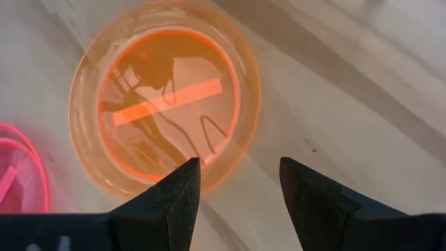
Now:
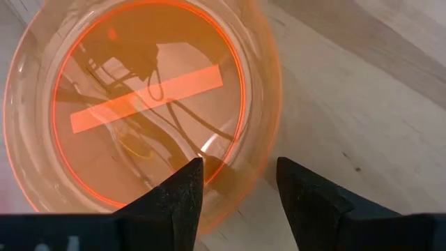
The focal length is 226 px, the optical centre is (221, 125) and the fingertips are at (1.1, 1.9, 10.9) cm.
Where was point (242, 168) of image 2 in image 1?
[233, 150]
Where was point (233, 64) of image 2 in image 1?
[229, 77]
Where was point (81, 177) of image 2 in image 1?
[118, 156]
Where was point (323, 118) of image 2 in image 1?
[289, 115]
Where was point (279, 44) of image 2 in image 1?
[259, 62]
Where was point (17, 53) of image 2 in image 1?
[78, 69]
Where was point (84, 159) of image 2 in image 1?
[120, 145]
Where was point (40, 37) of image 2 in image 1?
[93, 59]
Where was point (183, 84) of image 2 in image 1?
[193, 91]
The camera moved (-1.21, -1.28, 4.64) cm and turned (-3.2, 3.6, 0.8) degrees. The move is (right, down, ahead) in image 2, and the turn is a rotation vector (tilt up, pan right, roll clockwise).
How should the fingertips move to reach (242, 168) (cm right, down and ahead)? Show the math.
In image 1: (233, 150)
Lens distortion: small
With the camera's turn undone = (233, 150) rotated by (3.2, -3.6, -0.8) degrees = (219, 137)
Shift in y = 137 - 168 = -31 px
Pixels from centre = 137 - 125 = 12 px
Depth = (focal length * move down - pixels from centre * move ahead) / shift = (226 * (-1.28) - 12 * 4.64) / (-31) = (-289.28 - 55.68) / (-31) = -344.96 / (-31) = 11.1 cm
Right of the camera = (x - centre x) * depth / focal length = (242 - 221) * 11.1 / 226 = 1.0 cm
Down from the camera = (y - centre y) * depth / focal length = (168 - 125) * 11.1 / 226 = 2.1 cm
Offset = (right, down, depth) - fingertips = (1.0, 2.1, 11.1) - (1.1, 1.9, 10.9) = (-0.1, 0.2, 0.2) cm
Would the fingertips close on that exact spot? yes
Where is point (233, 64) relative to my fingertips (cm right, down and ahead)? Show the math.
In image 1: (229, 77)
Lens distortion: small
With the camera's turn undone = (229, 77) rotated by (3.2, -3.6, -0.8) degrees = (214, 64)
Shift in x = 214 - 233 = -19 px
Pixels from centre = 214 - 221 = -7 px
Depth = (focal length * move right - pixels from centre * move ahead) / shift = (226 * (-1.21) - (-7) * 4.64) / (-19) = (-273.46 - (-32.48)) / (-19) = -240.98 / (-19) = 12.7 cm
Right of the camera = (x - centre x) * depth / focal length = (233 - 221) * 12.7 / 226 = 0.7 cm
Down from the camera = (y - centre y) * depth / focal length = (64 - 125) * 12.7 / 226 = -3.4 cm
Offset = (right, down, depth) - fingertips = (0.7, -3.4, 12.7) - (1.1, 1.9, 10.9) = (-0.4, -5.3, 1.8) cm
Would the fingertips close on that exact spot? no
